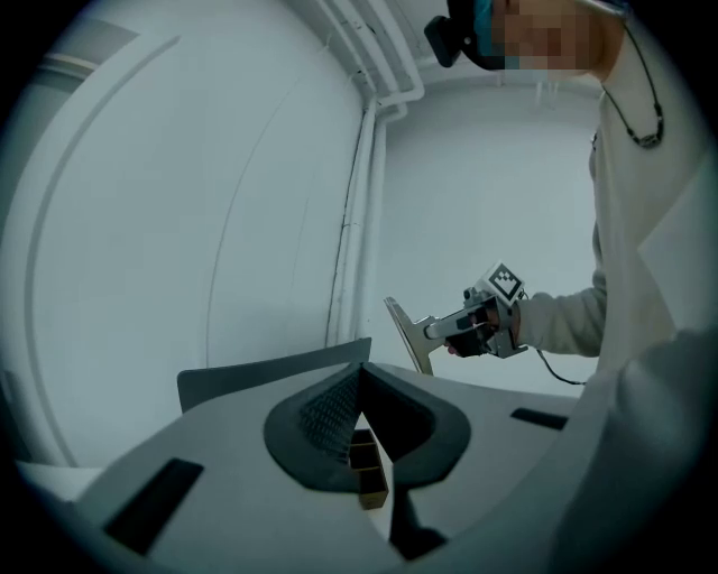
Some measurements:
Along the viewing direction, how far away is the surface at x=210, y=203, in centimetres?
33.2 cm
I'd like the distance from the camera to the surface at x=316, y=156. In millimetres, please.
647 mm
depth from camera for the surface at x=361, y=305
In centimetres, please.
92.4 cm
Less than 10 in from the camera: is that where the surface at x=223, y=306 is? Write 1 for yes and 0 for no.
0
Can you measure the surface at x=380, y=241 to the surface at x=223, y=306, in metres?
1.070 m
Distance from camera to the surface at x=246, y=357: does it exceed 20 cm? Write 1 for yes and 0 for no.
1
